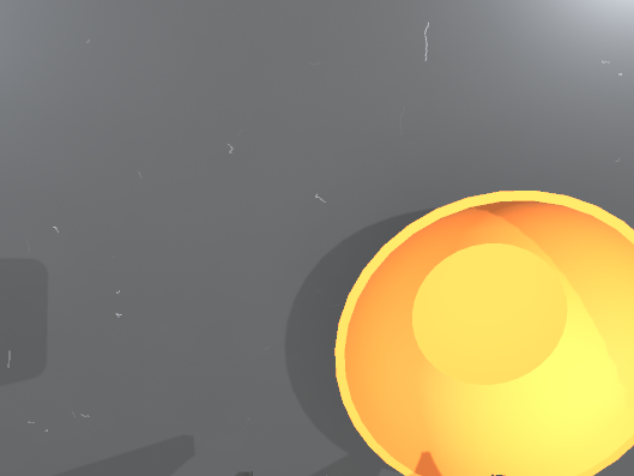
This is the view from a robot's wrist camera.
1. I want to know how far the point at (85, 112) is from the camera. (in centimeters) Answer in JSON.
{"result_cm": 19.1}
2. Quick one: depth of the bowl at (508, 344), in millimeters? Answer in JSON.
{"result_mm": 193}
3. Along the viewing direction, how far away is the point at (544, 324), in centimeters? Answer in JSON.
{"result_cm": 18.9}
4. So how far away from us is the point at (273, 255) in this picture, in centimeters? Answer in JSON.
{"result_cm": 19.8}
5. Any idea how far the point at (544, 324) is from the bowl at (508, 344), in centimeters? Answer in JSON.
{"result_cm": 1.6}
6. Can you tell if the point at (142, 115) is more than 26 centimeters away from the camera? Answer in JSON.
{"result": false}
